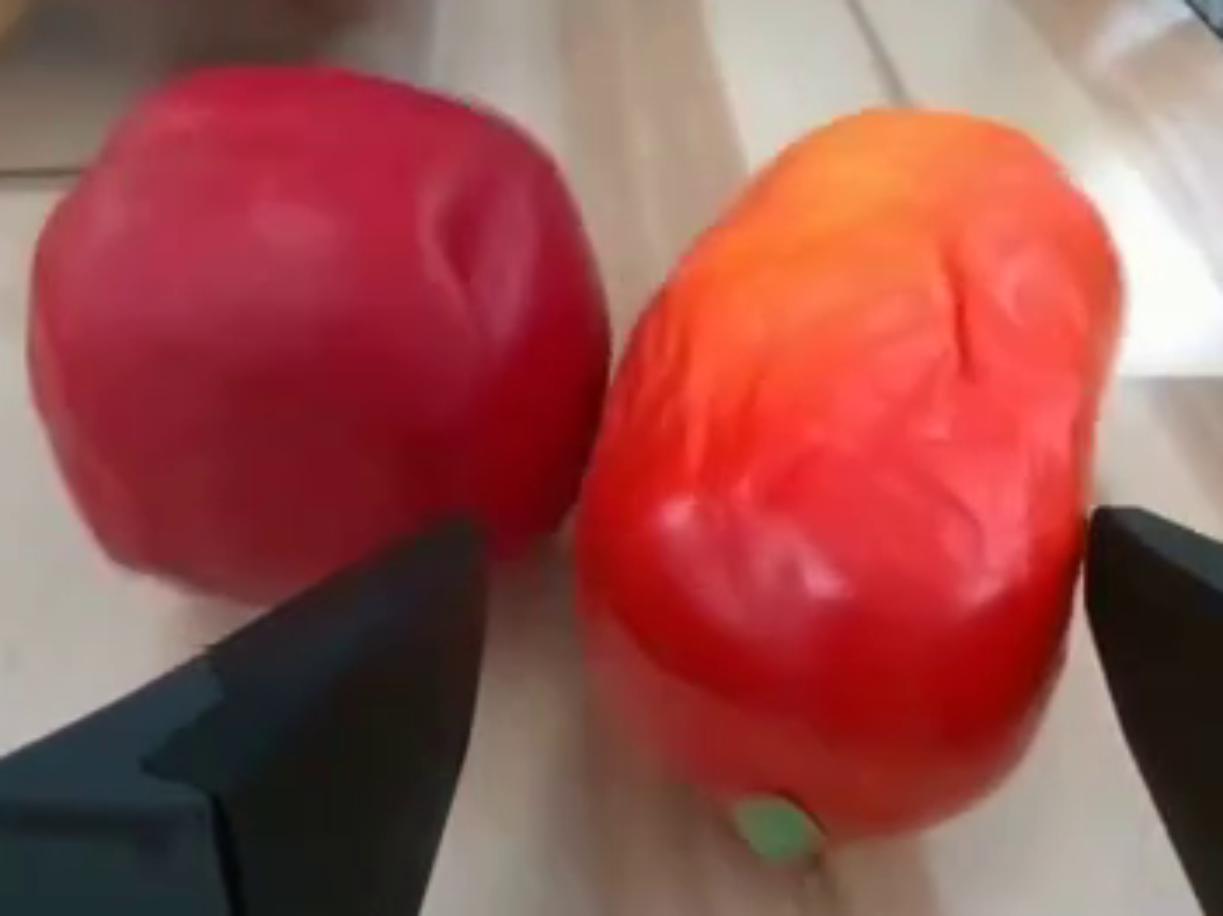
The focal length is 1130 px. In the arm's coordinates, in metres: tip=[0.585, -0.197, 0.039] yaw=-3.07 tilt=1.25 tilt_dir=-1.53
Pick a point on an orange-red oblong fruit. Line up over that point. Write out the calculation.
Orange-red oblong fruit: pixel (851, 478)
Where the gripper would land: (804, 559)
Offset right in the image ≈ 0.003 m
Offset up in the image ≈ 0.001 m
Image right, in the arm's axes = (cos(yaw), sin(yaw)) = (cos(-3.07), sin(-3.07)) = (-0.997, -0.072)
Image up, in the arm's axes = (-sin(yaw), cos(yaw)) = (0.072, -0.997)
Move = offset right × image right + offset up × image up = 0.003 × (-0.997, -0.072) + 0.001 × (0.072, -0.997) = (-0.003, -0.001) m
Goal = tip + move = (0.585, -0.197) + (-0.003, -0.001) = (0.582, -0.198) m
Distance to move = √((-0.003)² + (-0.001)²) = 0.003 m
Already lined up (within 0.02 m)? 0.003 < 0.02, so yes
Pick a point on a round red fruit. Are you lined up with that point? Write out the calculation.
Round red fruit: pixel (315, 322)
Where the gripper would land: (804, 559)
Offset right in the image ≈ -0.050 m
Offset up in the image ≈ 0.018 m
Image right, in the arm's axes = (cos(yaw), sin(yaw)) = (cos(-3.07), sin(-3.07)) = (-0.997, -0.072)
Image up, in the arm's axes = (-sin(yaw), cos(yaw)) = (0.072, -0.997)
Move = offset right × image right + offset up × image up = -0.050 × (-0.997, -0.072) + 0.018 × (0.072, -0.997) = (0.051, -0.014) m
Goal = tip + move = (0.585, -0.197) + (0.051, -0.014) = (0.636, -0.211) m
Distance to move = √(0.051² + (-0.014)²) = 0.053 m
Lined up (within 0.02 m)? 0.053 ≥ 0.02, so no
